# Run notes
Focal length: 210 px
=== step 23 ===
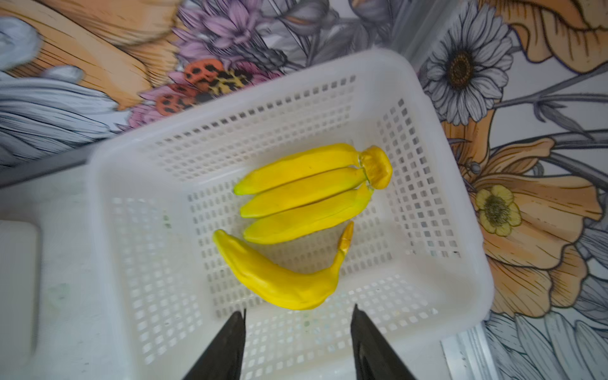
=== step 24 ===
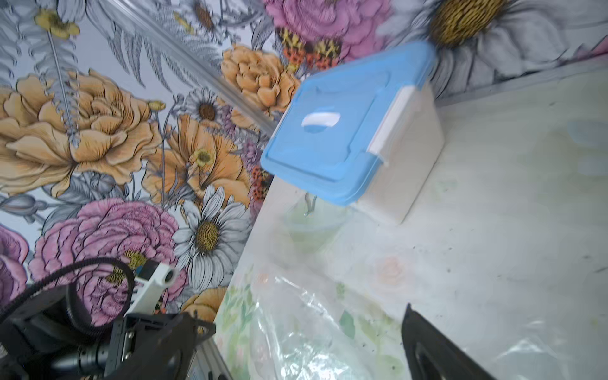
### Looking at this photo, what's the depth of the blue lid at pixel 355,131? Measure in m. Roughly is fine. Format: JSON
{"answer_m": 0.32}

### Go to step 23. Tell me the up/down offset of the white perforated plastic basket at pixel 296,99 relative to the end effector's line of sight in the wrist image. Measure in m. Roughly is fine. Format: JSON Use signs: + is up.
{"up_m": 0.07}

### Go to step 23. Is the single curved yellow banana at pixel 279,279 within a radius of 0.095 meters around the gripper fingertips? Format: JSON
{"answer": false}

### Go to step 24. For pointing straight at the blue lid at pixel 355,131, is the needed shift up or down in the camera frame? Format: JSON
{"answer": "up"}

